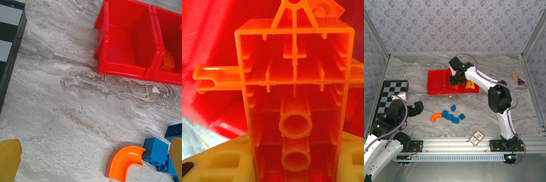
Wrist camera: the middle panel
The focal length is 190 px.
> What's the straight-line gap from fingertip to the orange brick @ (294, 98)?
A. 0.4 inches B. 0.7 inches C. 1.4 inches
C
